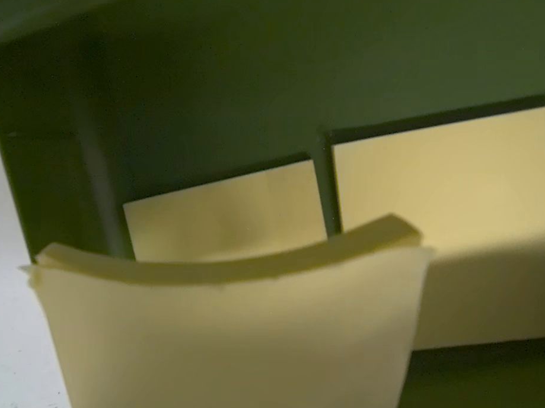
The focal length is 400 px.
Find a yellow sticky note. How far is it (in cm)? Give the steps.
Pixel: (472, 179)
Edge pixels: (448, 124), (476, 342)
Size in the image = √((476 - 448)² + (342 - 124)²) = 220 px
Actual size ≈ 8.0 cm
Depth = focal length · actual size / size in the image = 400 · 8.0 / 220 = 14.5 cm
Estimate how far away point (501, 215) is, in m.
0.149
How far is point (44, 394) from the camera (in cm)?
19.2
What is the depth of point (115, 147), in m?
0.165
